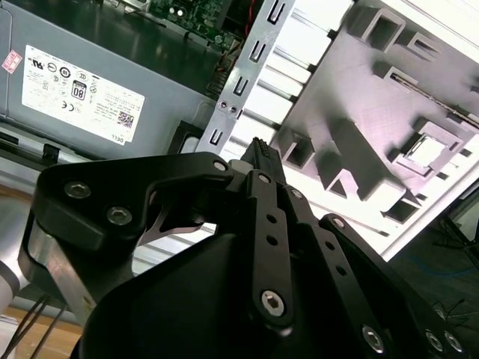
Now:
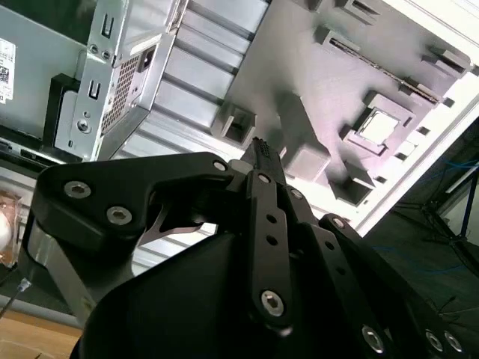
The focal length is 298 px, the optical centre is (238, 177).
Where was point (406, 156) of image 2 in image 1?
[447, 176]
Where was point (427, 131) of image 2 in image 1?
[469, 153]
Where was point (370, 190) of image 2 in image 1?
[416, 209]
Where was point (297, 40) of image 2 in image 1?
[356, 72]
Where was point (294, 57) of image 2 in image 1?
[352, 87]
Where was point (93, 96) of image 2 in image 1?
[214, 142]
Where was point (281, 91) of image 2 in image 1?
[335, 118]
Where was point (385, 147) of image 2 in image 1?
[430, 169]
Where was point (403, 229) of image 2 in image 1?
hidden
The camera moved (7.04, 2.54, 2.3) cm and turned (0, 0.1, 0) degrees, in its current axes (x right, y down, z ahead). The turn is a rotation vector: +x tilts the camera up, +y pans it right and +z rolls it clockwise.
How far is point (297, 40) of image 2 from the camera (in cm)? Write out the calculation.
Match in image 1: (356, 72)
Lens distortion: small
With the camera's turn undone = (356, 72) rotated by (0, -0.1, 0) degrees = (355, 72)
Parallax in x = 355 − 297 = 58 px
Pixels from centre = 355 − 238 = 117 px
Depth = (focal length × move right − pixels from centre × move ahead) ÷ parallax = (298 × 7.04 − 117 × 2.3) ÷ 58 = (2097.92 − 269.1) ÷ 58 = 1828.82 ÷ 58 = 31.5 cm
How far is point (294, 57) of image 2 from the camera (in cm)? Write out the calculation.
Match in image 1: (352, 87)
Lens distortion: small
With the camera's turn undone = (352, 87) rotated by (0, -0.1, 0) degrees = (351, 87)
Parallax in x = 351 − 294 = 57 px
Pixels from centre = 351 − 238 = 113 px
Depth = (focal length × move right − pixels from centre × move ahead) ÷ parallax = (298 × 7.04 − 113 × 2.3) ÷ 57 = (2097.92 − 259.9) ÷ 57 = 1838.02 ÷ 57 = 32.2 cm
